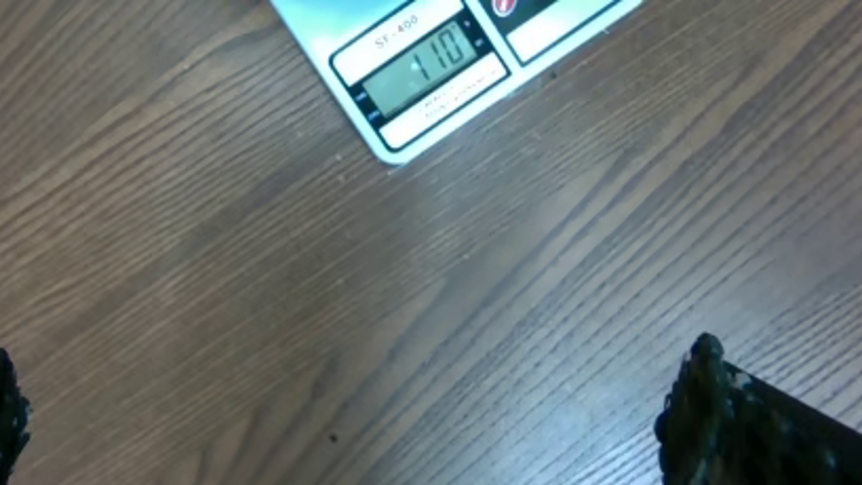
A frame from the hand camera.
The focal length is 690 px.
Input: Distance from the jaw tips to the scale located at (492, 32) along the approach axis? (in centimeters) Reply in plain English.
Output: Ignoring sideways offset, the scale located at (492, 32) is ahead of the fingertips along the approach axis by 24.1 cm.
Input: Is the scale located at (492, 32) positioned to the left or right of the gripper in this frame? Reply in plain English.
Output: For alignment with the scale located at (492, 32), the direction of travel is right.
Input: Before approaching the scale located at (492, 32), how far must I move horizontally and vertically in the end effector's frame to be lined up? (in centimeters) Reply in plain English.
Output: In gripper coordinates, pointing the fingers straight at the scale located at (492, 32) calls for a shift of 6.4 cm to the right and 2.2 cm down.
